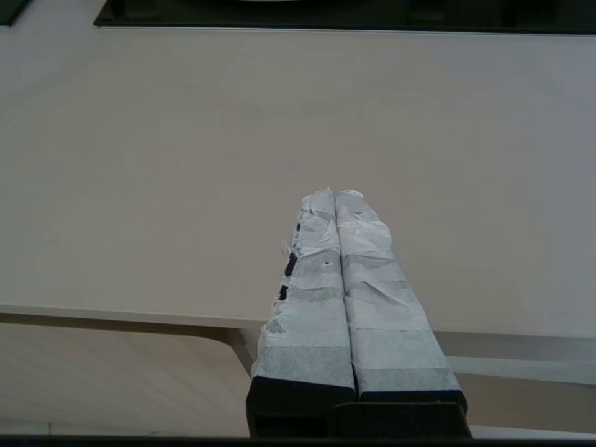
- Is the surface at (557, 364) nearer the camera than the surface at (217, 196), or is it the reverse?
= surface at (557, 364)
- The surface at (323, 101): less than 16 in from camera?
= yes
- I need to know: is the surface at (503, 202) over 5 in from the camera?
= yes
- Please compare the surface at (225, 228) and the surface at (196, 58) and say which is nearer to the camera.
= surface at (225, 228)
